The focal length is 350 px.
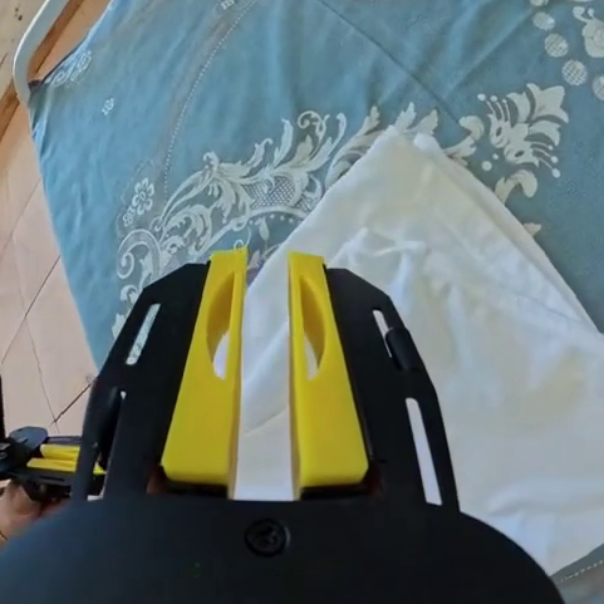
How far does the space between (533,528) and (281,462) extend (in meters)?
0.197

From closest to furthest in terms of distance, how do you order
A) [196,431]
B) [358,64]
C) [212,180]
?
1. [196,431]
2. [358,64]
3. [212,180]

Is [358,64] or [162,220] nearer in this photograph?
[358,64]

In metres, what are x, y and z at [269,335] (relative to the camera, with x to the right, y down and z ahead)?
(-0.024, 0.025, 0.256)

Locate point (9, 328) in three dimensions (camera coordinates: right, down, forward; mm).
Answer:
(-1899, 219, 1791)

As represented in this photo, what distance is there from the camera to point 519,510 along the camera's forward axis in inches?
7.75

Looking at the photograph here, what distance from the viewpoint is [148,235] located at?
0.350m

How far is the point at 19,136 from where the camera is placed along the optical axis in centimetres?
192.6

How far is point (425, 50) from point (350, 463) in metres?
0.297

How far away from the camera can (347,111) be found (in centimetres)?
25.9

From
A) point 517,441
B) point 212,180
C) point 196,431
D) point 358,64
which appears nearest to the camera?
point 196,431

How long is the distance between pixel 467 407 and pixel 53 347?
187.8 centimetres

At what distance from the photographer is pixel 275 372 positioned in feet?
0.836

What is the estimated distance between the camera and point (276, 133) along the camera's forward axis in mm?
286

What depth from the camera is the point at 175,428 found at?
66 millimetres

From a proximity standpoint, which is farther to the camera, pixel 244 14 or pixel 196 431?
pixel 244 14

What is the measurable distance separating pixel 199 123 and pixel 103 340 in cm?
27.6

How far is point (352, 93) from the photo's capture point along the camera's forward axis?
0.841ft

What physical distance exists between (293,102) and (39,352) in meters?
1.978

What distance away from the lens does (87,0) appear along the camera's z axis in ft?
5.192

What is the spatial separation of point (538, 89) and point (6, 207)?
2931 millimetres

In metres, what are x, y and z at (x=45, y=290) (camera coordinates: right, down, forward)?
(-1.349, -0.034, 1.541)

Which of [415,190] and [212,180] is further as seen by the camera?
[212,180]
